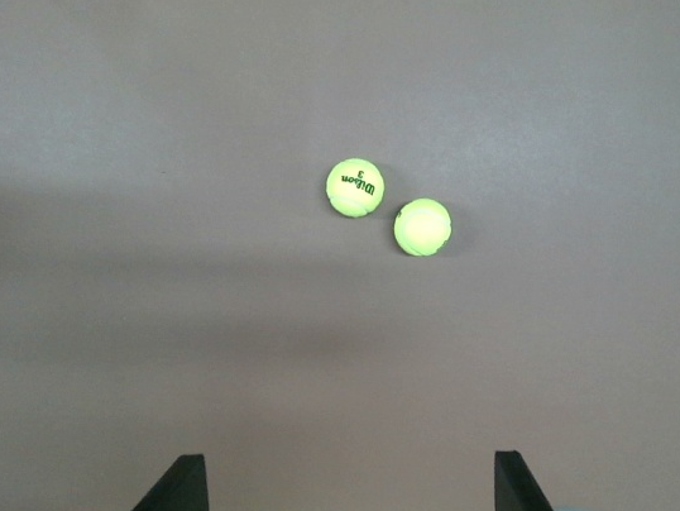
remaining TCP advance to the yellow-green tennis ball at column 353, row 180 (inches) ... 16.1
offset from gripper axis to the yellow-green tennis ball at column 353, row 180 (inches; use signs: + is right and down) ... (-0.8, -5.1)
